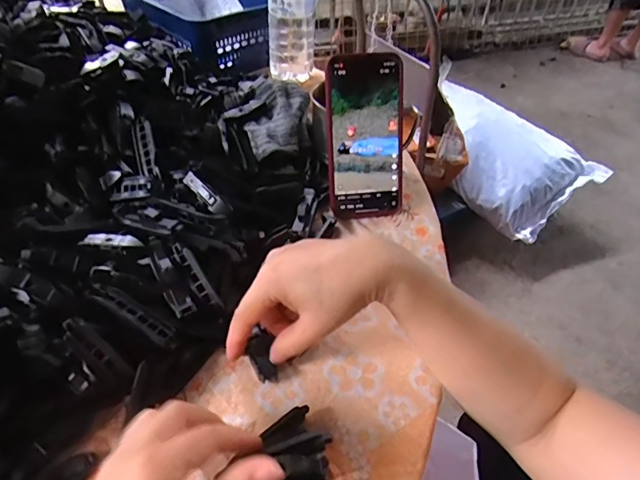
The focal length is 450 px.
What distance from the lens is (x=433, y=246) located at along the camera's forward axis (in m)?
0.461

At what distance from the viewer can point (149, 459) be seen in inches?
8.48

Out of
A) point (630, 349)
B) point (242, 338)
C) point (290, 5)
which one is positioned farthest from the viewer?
point (630, 349)

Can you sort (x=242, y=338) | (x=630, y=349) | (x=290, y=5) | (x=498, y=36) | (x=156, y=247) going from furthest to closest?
(x=498, y=36)
(x=630, y=349)
(x=290, y=5)
(x=156, y=247)
(x=242, y=338)

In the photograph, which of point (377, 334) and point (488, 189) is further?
point (488, 189)

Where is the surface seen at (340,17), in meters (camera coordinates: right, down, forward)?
(0.099, -1.067, 2.140)

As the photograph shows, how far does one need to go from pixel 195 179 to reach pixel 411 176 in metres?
0.264

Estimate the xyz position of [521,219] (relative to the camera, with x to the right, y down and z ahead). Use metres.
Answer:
(0.641, -0.064, 1.419)

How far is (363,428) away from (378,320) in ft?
0.311

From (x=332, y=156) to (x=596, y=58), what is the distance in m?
2.303

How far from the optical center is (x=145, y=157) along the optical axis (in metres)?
0.414

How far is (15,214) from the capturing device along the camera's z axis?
0.364 meters

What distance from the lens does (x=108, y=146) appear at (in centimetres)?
41.6

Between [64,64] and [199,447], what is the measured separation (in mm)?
378

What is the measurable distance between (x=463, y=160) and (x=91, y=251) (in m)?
1.118

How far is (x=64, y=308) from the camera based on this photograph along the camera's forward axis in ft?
1.040

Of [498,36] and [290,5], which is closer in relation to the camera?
[290,5]

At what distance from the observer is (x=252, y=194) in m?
0.436

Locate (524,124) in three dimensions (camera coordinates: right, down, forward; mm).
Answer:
(633, -358, 1386)

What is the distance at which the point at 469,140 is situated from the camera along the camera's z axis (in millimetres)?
1436

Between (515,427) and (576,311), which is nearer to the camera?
(515,427)

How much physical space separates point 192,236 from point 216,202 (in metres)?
0.037

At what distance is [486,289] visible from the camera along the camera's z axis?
1.436m
